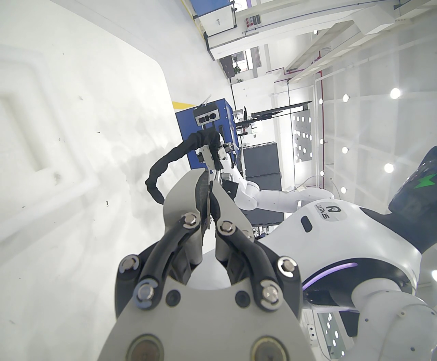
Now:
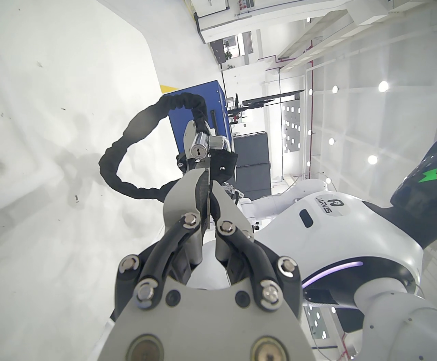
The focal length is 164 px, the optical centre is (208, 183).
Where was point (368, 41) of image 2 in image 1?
[376, 50]
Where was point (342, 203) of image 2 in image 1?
[339, 210]
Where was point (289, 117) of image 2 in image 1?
[299, 127]
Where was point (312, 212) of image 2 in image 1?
[311, 218]
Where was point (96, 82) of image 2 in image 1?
[122, 108]
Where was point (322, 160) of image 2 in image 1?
[336, 169]
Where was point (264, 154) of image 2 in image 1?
[274, 164]
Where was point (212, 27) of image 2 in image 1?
[221, 44]
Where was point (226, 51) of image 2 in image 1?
[235, 66]
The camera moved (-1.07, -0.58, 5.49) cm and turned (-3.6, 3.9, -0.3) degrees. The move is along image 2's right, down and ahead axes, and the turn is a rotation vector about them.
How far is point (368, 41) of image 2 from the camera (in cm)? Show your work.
Match in image 1: (376, 50)
Lens distortion: too large to triangulate
Depth by eye ≈ 364.4 cm
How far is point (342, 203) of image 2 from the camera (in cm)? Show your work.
Match in image 1: (339, 210)
Lens distortion: too large to triangulate
Depth by eye ≈ 38.4 cm
